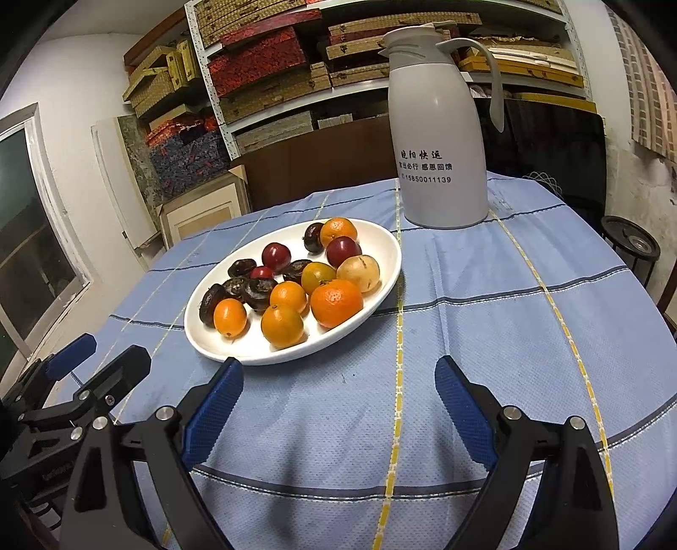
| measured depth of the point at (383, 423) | 159 millimetres. |
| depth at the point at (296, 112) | 1007 millimetres. |
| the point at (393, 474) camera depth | 126 millimetres. |
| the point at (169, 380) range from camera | 235 millimetres. |
